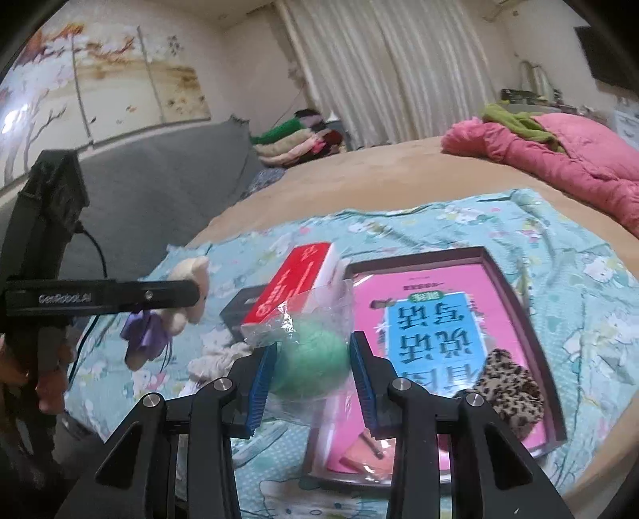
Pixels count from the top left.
What's the camera's distance to pixel (438, 138)?
[A] 386 centimeters
[B] 78 centimeters
[C] 133 centimeters
[D] 226 centimeters

[C]

How far off is pixel (213, 127) from whoever took this picture?
[A] 691 centimeters
[B] 238 centimeters
[C] 139 centimeters
[D] 405 centimeters

[C]

Give me the range from the camera to pixel (258, 86).
[A] 223 centimeters
[B] 328 centimeters

[A]

What's the distance to pixel (440, 269) from the camera position?
[A] 8 centimeters
[B] 21 centimeters
[C] 13 centimeters
[D] 34 centimeters

[D]

